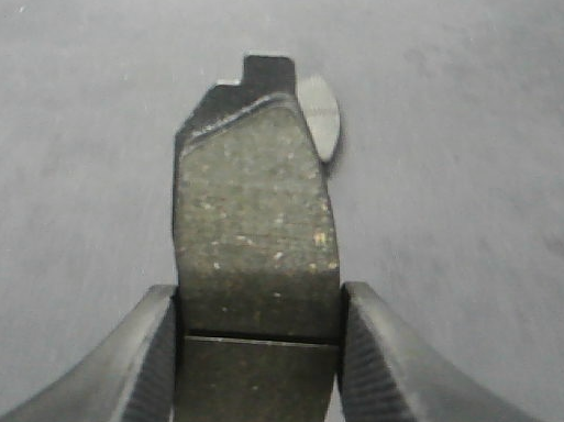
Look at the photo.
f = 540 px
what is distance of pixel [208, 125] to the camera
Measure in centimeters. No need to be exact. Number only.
12
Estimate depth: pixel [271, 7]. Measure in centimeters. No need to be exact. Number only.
58
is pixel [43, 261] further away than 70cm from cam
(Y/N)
N
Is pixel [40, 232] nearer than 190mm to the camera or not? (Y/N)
N
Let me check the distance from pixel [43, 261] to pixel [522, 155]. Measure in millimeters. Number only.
376
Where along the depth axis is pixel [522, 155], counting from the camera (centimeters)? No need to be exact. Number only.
44
